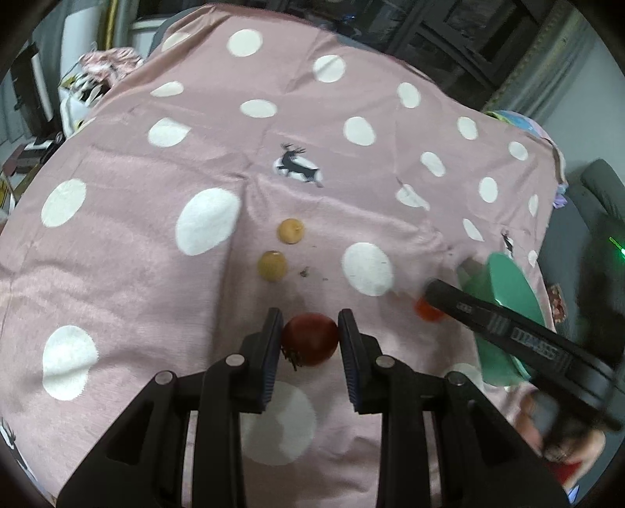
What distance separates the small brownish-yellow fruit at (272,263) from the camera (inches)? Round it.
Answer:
approx. 8 in
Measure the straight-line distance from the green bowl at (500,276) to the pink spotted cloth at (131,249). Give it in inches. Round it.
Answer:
approx. 18 in
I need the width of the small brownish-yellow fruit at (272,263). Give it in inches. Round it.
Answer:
approx. 1 in
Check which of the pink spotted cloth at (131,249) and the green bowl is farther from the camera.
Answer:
the green bowl
